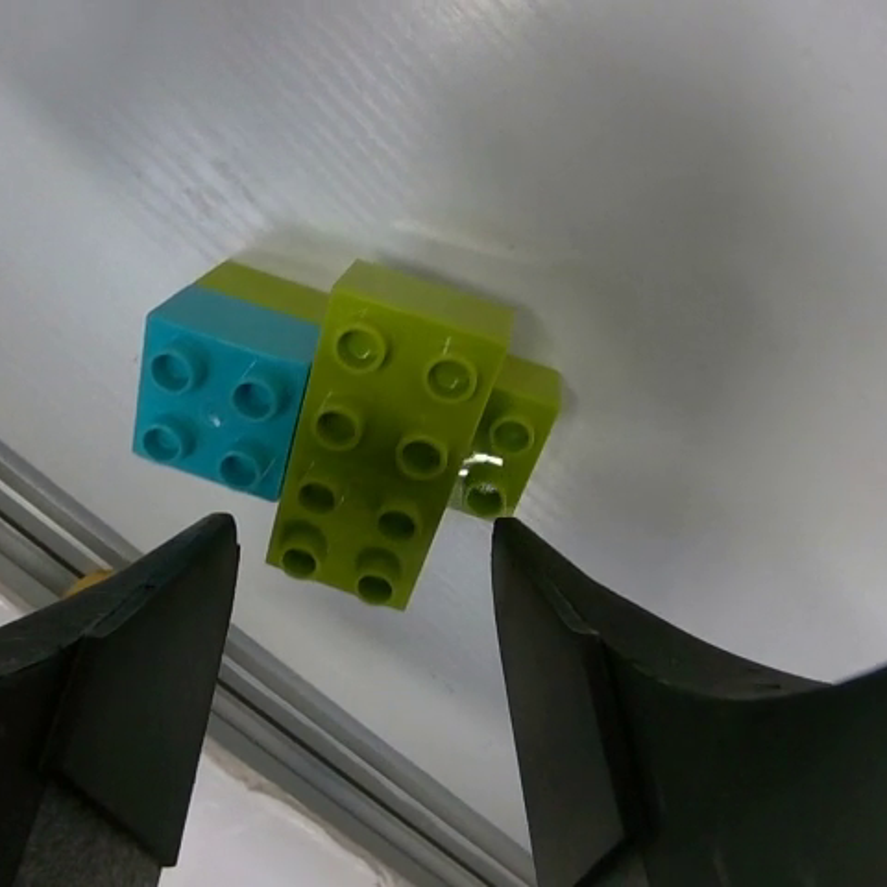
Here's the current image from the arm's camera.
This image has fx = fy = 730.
Judging by eye, the smaller lime brick located at <518, 416> is 14.2cm from the camera.
Compared with the fingertips, the long lime green brick located at <413, 350> sits off to the side by 1.0cm to the right.
The along-axis distance from the fingertips to the cyan brick located at <228, 361> works out to 1.4cm.
